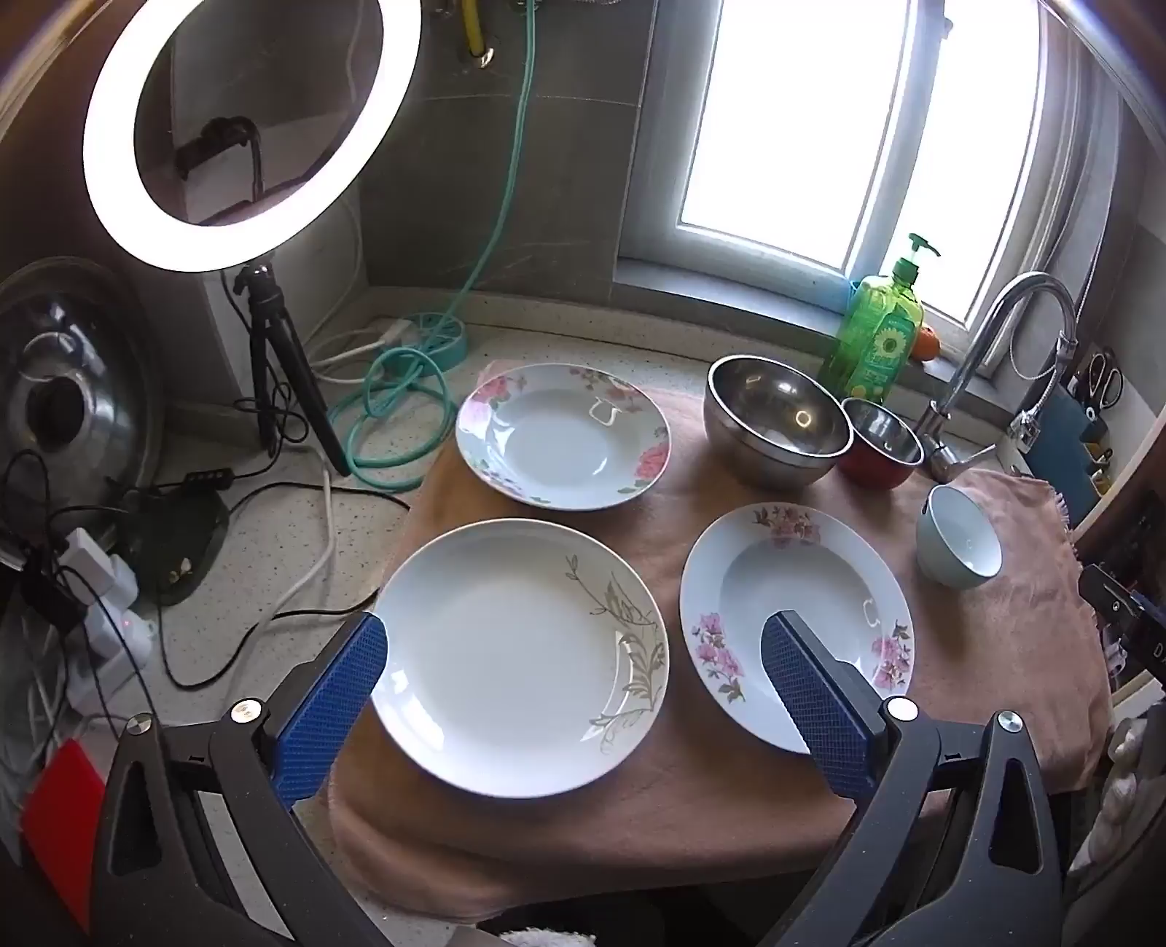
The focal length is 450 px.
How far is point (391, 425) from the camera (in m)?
0.445
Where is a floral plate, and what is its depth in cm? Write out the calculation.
Pixel: (552, 435)
Opposite edges: (457, 422), (669, 452)
Size in the image = √((669 − 457)² + (452 − 422)²) = 214 px
Physical size ≈ 17.7 cm
Depth = focal length × physical size ÷ size in the image = 450 × 17.7 ÷ 214 = 37.2 cm
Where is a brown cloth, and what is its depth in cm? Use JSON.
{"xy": [706, 803], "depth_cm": 21.4}
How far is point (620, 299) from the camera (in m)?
0.561
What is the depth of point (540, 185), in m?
0.456
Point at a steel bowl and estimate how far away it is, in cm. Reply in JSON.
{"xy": [775, 425], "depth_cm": 40.0}
